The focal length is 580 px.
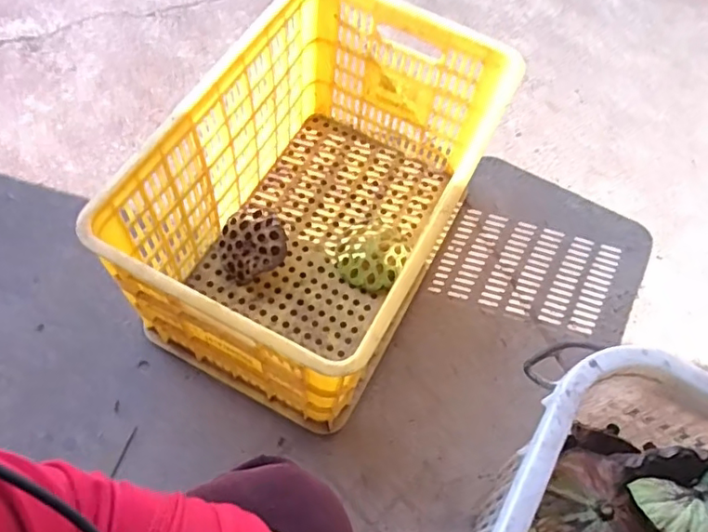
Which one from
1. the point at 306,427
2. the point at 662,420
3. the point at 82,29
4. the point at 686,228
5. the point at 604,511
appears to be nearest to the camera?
the point at 604,511

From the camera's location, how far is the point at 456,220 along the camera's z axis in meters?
1.063

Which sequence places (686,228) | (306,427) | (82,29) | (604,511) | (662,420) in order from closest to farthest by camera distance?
(604,511) < (662,420) < (306,427) < (686,228) < (82,29)

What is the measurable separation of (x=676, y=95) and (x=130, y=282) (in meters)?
1.191

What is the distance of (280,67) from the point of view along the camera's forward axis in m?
0.959

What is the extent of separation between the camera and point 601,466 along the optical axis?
57.4cm

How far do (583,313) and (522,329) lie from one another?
0.117 m

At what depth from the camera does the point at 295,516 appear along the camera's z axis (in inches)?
16.23

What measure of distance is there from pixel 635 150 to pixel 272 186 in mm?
737

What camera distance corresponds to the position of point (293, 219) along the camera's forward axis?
1048 mm

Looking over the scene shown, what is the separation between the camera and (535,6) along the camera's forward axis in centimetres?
139.2

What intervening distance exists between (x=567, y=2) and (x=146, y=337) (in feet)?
4.003

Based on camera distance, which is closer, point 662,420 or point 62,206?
point 662,420

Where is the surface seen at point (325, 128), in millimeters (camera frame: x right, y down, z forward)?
(-55, -268, 1144)

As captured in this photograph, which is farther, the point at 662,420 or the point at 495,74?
the point at 495,74

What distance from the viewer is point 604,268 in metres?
1.051

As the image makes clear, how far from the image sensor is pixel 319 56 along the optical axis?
103.4cm

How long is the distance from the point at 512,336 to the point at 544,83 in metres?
0.613

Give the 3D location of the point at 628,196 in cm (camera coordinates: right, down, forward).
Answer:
(53.5, -13.5, 114.0)

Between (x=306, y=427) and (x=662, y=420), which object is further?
(x=306, y=427)

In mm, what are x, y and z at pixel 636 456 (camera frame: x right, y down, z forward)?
(289, 194, 598)

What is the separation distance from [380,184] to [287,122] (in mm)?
204

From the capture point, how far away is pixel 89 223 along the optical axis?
664 mm
